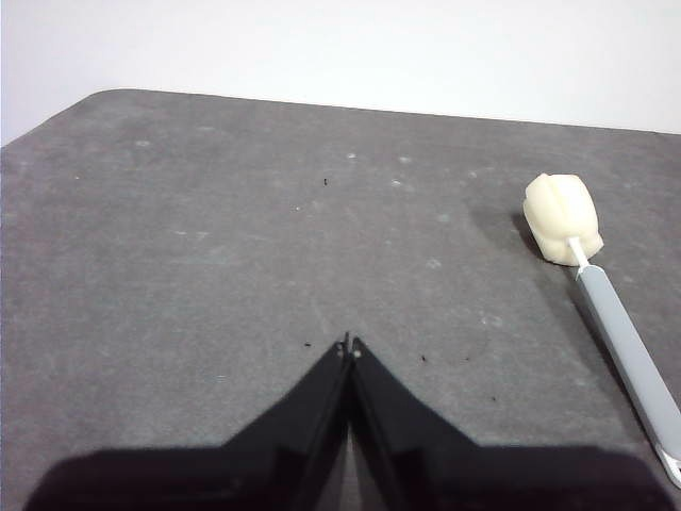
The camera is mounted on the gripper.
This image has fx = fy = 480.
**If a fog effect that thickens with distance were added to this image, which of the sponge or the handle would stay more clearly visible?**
The handle.

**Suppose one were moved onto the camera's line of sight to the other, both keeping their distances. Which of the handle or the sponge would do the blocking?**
The handle.

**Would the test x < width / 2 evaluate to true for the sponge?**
No.

